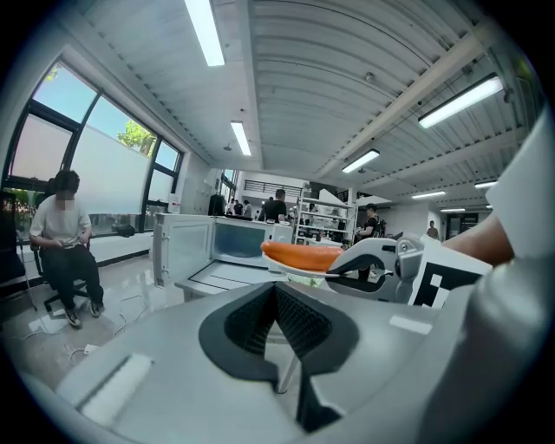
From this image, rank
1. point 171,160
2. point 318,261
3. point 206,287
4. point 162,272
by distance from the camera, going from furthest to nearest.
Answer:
point 171,160
point 206,287
point 162,272
point 318,261

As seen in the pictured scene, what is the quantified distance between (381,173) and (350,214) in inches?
64.49

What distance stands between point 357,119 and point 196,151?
386.3 cm

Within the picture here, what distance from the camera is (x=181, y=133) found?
2.30 meters

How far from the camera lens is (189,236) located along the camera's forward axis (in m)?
0.46

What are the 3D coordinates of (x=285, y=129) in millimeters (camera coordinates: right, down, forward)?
(178, -1809, 2291)

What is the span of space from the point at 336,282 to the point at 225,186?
15.730 feet

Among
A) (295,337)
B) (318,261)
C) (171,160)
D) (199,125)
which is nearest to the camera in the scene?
(295,337)

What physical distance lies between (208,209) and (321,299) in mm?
4570

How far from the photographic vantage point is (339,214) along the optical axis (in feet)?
13.21

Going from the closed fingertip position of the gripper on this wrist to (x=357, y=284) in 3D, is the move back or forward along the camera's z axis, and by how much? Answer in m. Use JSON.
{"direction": "forward", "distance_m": 0.044}

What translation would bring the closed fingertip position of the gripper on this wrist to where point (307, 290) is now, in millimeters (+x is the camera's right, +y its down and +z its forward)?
(15, -1, -21)

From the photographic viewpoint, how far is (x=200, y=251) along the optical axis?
56.3 cm

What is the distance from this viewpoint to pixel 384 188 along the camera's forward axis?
378.9 centimetres

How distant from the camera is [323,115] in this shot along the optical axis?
1.76 metres

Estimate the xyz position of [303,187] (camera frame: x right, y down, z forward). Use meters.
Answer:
(0.823, -1.030, 3.983)

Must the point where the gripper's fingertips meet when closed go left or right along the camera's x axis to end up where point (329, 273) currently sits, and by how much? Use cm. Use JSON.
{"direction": "right", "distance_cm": 7.4}

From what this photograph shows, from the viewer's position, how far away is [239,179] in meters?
4.33

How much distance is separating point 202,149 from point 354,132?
154.34 inches

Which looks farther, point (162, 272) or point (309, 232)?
point (309, 232)

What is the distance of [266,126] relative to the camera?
2242 millimetres

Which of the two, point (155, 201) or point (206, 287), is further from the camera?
point (155, 201)

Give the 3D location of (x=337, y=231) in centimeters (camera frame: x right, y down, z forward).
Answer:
(195.1, 33.9, 395.5)

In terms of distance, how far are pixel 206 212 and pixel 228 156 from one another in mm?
1917

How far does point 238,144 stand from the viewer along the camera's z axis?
3059mm

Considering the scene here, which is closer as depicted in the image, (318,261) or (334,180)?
(318,261)

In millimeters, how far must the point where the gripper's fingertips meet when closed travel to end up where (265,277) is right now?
539
